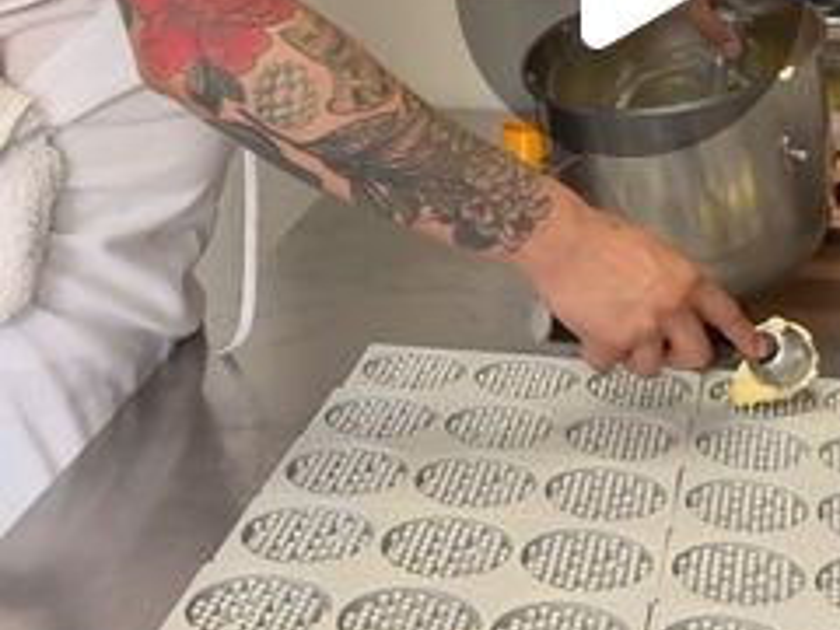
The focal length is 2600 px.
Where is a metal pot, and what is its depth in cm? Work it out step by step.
Position in the image: (698, 134)
Endpoints: (530, 47), (827, 197)
Size in the image = √((827 - 530)² + (197 - 47)²) = 333 px
Physical size ≈ 25.6 cm
Distance from the camera = focal length · physical size / size in the image = 2600 · 25.6 / 333 = 199.9 cm
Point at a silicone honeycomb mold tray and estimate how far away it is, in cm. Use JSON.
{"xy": [670, 558], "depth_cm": 165.8}
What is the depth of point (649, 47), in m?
2.102
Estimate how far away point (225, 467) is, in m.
1.814
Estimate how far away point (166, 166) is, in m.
1.933
